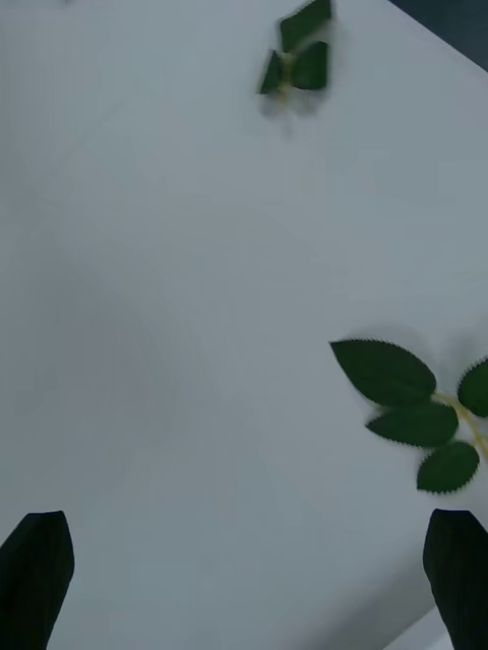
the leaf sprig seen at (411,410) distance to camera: 27.3 centimeters
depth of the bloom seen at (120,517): No bloom in this image
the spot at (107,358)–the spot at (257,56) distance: 28.9 centimeters
